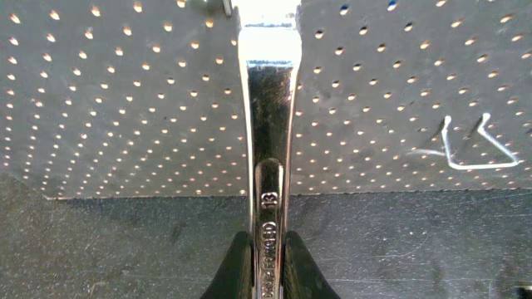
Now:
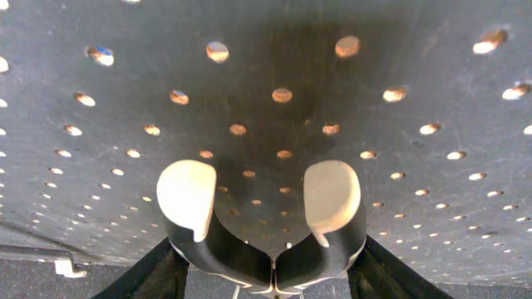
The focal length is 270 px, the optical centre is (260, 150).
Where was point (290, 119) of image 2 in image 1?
out of view
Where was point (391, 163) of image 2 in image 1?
out of view
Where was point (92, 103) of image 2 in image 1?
out of view
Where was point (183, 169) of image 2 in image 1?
out of view
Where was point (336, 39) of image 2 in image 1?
out of view
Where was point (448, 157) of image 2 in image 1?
out of view
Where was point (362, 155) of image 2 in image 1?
out of view
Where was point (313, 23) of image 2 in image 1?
out of view
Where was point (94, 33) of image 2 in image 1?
out of view
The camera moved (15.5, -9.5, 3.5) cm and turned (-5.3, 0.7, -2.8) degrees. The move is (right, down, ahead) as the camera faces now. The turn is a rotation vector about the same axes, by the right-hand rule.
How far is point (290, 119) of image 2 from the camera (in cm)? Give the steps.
Same point in image 1: out of view, so can't triangulate
Depth ≈ 7.3 cm
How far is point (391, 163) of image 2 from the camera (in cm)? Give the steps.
Same point in image 1: out of view, so can't triangulate
Depth ≈ 8.7 cm
